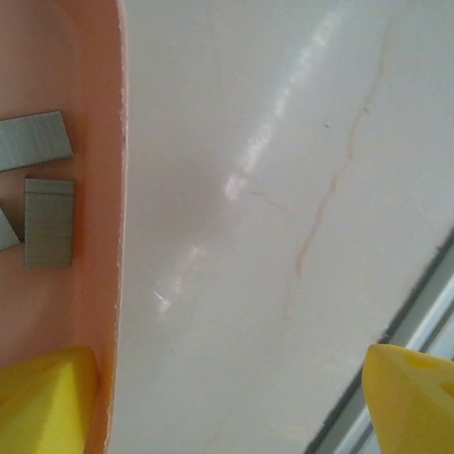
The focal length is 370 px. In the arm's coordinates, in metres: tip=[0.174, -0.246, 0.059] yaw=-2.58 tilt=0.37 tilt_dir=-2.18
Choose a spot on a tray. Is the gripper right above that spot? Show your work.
Tray: pixel (102, 189)
Spot straight below the gripper: (189, 290)
Offset right in the image ≈ -0.026 m
Offset up in the image ≈ 0.040 m
Image right, in the arm's axes = (cos(yaw), sin(yaw)) = (cos(-2.58), sin(-2.58)) = (-0.846, -0.533)
Image up, in the arm's axes = (-sin(yaw), cos(yaw)) = (0.533, -0.846)
Move = offset right × image right + offset up × image up = -0.026 × (-0.846, -0.533) + 0.040 × (0.533, -0.846) = (0.043, -0.020) m
Target = tip + move = (0.174, -0.246) + (0.043, -0.020) = (0.217, -0.266) m
Length of the move = √(0.043² + (-0.020)²) = 0.047 m
Lined up (within 0.02 m)? 0.047 ≥ 0.02, so no
